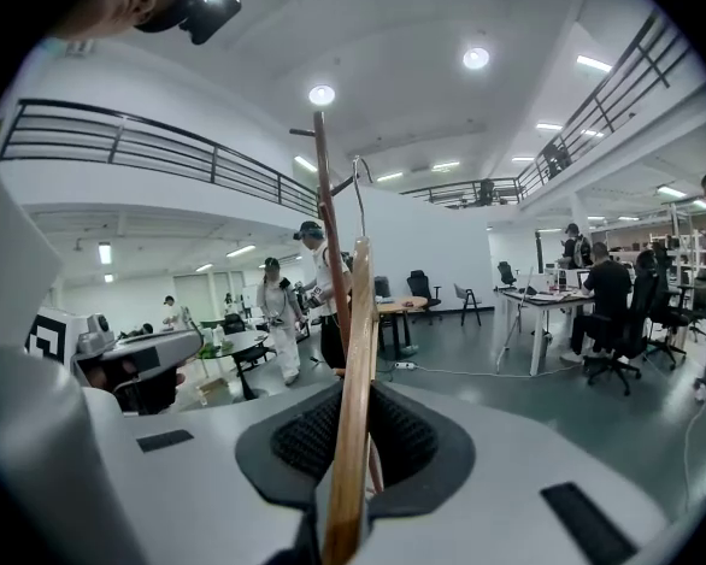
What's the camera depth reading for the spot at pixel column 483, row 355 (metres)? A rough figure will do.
About 2.1 m.
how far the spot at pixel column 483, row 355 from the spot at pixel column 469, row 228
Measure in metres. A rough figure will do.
About 3.3 m.
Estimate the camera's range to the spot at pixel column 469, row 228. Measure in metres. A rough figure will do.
About 4.1 m.
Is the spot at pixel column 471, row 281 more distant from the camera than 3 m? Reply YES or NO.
YES.
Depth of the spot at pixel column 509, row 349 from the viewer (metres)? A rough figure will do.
About 2.0 m.
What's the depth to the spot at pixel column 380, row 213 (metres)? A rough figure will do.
About 4.7 m.
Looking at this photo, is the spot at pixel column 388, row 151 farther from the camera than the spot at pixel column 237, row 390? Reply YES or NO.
YES.
